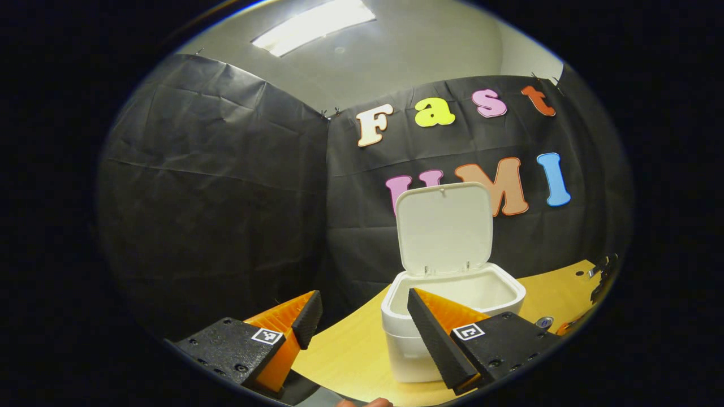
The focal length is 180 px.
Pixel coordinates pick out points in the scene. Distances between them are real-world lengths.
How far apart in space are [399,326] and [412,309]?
0.122 m

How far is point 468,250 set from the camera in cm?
31.8

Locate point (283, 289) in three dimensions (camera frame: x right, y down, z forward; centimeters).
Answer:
(-36.8, 45.0, 70.5)

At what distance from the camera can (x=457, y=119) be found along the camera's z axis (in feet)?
2.470

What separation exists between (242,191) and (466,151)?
102.0 cm

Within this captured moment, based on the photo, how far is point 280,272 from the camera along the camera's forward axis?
2.349 ft

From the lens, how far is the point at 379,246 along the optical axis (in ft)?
2.984

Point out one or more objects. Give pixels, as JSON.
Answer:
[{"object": "white desktop bin", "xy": [408, 348]}]

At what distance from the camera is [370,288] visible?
908 mm

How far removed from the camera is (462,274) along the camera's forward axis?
0.312 metres

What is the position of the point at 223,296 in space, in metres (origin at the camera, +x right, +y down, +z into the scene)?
(-0.520, 0.391, 0.439)

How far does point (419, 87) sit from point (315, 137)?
77.3 cm

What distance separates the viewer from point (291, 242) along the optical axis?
805 millimetres

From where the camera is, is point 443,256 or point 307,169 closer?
point 443,256

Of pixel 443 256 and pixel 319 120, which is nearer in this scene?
pixel 443 256

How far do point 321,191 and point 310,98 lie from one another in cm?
174.9

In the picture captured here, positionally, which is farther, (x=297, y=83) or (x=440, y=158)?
(x=297, y=83)

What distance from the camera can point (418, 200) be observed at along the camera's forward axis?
349 millimetres
